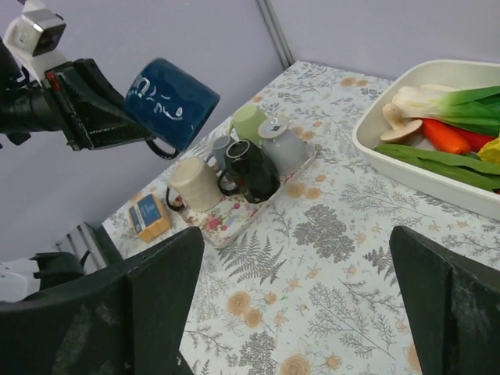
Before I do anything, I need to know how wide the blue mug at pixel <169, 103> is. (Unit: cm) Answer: About 9.0 cm.
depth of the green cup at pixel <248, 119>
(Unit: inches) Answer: About 27.6 in.
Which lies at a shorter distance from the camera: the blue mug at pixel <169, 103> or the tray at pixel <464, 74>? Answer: The blue mug.
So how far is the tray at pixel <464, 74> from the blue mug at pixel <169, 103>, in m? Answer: About 0.529 m.
